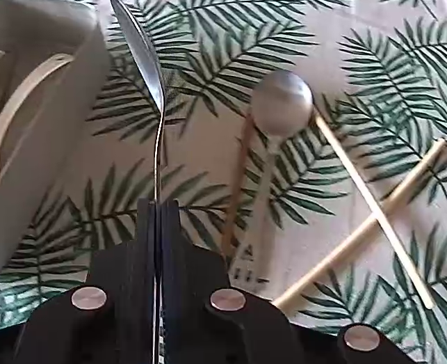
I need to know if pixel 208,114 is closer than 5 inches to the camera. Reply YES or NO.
NO
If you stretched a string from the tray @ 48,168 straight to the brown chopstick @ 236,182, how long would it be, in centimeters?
12.5 centimeters
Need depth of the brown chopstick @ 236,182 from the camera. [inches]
11.0 inches
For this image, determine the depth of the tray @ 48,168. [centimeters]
27.1 centimeters
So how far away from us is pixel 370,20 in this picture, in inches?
14.1 inches
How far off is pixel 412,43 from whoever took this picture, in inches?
13.5 inches
